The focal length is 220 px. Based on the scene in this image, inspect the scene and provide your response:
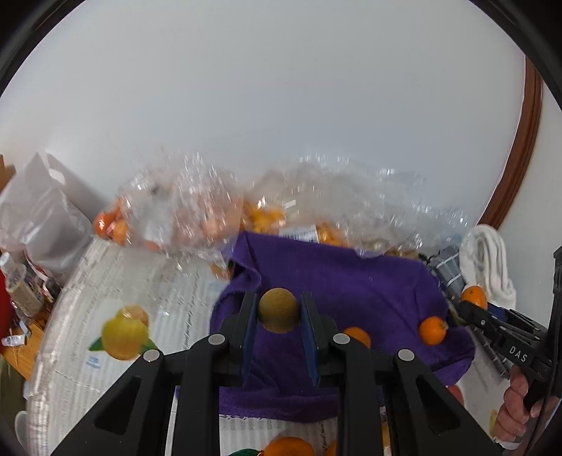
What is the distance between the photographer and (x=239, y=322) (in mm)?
89

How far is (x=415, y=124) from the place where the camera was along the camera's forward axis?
0.30 m

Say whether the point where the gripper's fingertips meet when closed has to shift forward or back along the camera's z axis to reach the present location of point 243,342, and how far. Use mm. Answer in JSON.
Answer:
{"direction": "back", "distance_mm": 54}

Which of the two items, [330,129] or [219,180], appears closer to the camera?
[219,180]

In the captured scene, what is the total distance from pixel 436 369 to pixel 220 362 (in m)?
0.29

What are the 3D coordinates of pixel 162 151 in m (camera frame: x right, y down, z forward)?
(-0.194, -0.154, 0.302)

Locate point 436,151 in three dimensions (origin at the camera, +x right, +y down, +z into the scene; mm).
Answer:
(325, -190, 333)

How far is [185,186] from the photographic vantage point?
0.25 meters

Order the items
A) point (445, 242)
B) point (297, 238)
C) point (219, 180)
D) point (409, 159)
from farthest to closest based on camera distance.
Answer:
point (445, 242) → point (409, 159) → point (297, 238) → point (219, 180)

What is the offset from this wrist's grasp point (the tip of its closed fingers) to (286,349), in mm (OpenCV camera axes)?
(8, 72, 68)

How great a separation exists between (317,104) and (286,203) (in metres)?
0.17

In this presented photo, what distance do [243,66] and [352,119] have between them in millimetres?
191

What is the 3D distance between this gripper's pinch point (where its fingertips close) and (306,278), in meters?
0.16

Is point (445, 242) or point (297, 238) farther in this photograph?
point (445, 242)

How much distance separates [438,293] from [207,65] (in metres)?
0.51

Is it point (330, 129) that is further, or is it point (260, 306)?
point (330, 129)

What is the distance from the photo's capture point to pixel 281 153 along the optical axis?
1.066 ft

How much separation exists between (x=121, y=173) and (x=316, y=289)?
1.291 ft

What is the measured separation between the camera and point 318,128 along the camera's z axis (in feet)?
1.00

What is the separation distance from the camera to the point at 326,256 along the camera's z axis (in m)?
0.30

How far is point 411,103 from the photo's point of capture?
27.5 centimetres

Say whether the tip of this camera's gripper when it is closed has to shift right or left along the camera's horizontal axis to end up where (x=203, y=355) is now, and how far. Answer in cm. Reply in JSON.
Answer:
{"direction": "left", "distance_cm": 2.7}

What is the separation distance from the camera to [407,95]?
0.27m

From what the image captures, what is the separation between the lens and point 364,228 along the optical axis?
1.069 feet

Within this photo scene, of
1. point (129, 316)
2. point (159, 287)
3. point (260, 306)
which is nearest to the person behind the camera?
point (260, 306)

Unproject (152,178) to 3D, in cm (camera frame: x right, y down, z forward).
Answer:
(-16.3, -8.4, 23.8)
